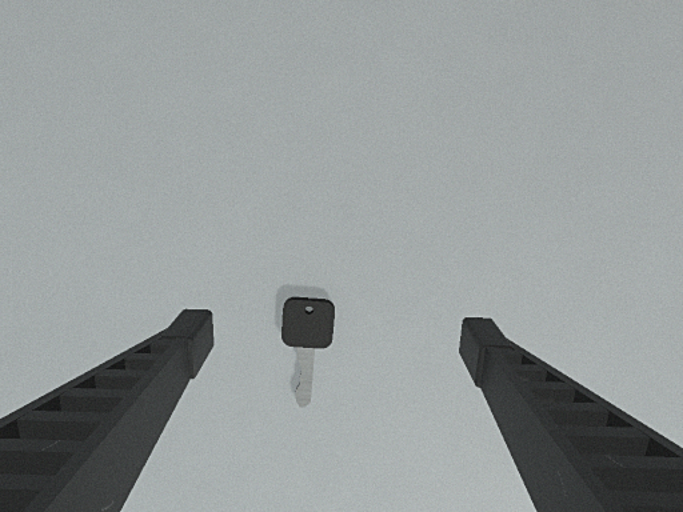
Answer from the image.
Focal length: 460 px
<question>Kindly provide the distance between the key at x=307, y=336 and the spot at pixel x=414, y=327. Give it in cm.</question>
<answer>about 5.1 centimeters</answer>
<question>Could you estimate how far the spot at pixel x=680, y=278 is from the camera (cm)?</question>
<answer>about 21.4 centimeters</answer>
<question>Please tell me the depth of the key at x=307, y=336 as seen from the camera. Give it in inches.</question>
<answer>about 8.4 inches</answer>
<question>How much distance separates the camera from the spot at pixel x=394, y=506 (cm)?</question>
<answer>about 25.0 centimeters</answer>
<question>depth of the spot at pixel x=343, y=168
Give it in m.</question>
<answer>about 0.195 meters</answer>
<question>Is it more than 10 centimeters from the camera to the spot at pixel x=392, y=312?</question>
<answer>yes</answer>
